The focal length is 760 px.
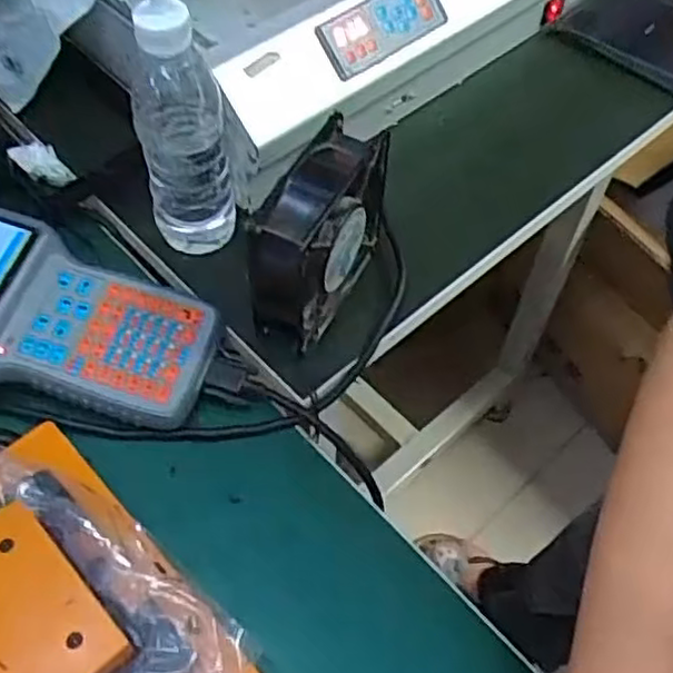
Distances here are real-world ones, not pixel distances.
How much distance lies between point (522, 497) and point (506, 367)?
23.9cm

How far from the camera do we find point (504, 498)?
127.0 centimetres

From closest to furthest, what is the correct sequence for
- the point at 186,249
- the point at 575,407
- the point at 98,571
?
the point at 98,571, the point at 186,249, the point at 575,407

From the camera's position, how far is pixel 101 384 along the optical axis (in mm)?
487

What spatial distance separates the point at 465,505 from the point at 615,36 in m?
0.76

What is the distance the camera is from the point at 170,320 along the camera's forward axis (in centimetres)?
51.7

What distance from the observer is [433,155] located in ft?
2.17

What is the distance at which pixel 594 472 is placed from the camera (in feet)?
4.21

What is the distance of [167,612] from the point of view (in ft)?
1.31

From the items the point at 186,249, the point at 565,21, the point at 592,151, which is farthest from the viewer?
the point at 565,21

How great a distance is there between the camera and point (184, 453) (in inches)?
19.61

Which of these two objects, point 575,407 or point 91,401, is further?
point 575,407

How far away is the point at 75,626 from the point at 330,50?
41.6 cm

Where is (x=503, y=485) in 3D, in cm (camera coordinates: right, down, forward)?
(28.1, 25.1, 128.1)

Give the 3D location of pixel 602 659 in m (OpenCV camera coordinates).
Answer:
(0.112, 0.136, 0.322)

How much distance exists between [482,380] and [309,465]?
0.73m

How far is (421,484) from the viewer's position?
49.90 inches

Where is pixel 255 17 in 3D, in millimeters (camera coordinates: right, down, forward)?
(-58, -229, 544)

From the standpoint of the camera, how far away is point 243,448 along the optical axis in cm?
50.3

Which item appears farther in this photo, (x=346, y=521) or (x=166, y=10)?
(x=346, y=521)

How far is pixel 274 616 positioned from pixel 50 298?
25.3 cm

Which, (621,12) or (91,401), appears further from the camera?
(621,12)

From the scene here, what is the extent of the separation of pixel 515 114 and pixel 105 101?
1.227 ft
